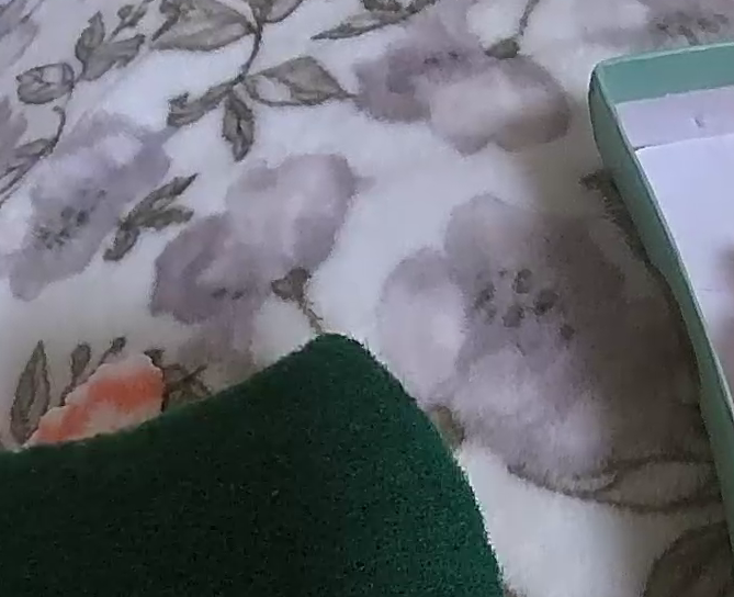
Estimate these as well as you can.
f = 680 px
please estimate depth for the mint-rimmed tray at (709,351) 10.9 cm
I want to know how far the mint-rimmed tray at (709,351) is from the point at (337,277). 9.4 cm
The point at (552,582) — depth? 12.5 cm
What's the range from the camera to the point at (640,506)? 12.7 cm
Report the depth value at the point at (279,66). 22.0 cm
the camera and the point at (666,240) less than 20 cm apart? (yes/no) yes
